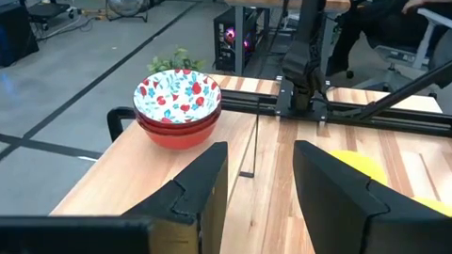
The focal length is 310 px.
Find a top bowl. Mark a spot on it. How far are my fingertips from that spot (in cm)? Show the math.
Where the fingertips would meet: pixel (263, 156), depth: about 11.0 cm
Top bowl: pixel (178, 94), depth: about 46.8 cm
Forward = object depth - fingertip depth = 46.8 - 11.0 = 35.8 cm
Right of the fingertips: about -9.7 cm
Down from the fingertips: about -3.3 cm
Total distance = sqrt(forward^2 + right^2 + down^2) = sqrt(35.8^2 + (-9.7)^2 + (-3.3)^2) = 37.2 cm
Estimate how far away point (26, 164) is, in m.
1.791
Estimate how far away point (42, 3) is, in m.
3.976
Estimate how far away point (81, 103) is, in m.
2.370
